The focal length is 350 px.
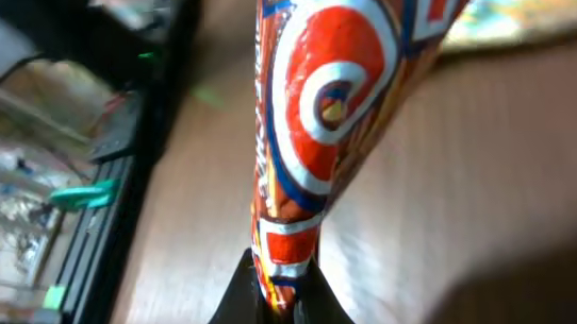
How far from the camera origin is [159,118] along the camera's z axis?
31.3 cm

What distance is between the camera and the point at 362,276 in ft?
0.527

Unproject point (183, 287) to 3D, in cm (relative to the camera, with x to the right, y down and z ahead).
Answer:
(-6.6, 7.9, 21.7)

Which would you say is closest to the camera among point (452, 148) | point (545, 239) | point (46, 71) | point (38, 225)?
point (545, 239)

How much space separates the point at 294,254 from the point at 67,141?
1523mm

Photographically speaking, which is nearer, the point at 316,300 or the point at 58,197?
the point at 316,300

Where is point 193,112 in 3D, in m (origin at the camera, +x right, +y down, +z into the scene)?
(-0.083, -0.044, 0.296)

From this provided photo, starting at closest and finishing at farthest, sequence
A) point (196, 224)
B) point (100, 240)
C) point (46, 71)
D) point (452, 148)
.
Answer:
point (452, 148), point (196, 224), point (100, 240), point (46, 71)

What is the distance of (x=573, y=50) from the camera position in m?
0.152

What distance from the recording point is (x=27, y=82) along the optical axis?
1.190 m

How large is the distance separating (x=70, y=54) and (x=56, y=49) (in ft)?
0.035

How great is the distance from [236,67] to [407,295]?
0.715ft

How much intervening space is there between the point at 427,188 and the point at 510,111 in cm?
4.9

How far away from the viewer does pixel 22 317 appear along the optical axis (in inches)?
9.45

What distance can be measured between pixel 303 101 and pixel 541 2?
0.453ft

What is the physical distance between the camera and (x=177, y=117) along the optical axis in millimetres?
307

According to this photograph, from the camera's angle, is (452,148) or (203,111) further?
(203,111)

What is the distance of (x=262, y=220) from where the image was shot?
67mm

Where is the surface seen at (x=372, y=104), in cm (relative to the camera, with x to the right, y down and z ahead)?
(1.3, -0.9, 5.5)

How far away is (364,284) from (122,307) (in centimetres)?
17.8

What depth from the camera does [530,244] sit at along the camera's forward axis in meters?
0.132

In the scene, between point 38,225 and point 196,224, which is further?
point 38,225

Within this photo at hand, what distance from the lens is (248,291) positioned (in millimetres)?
71
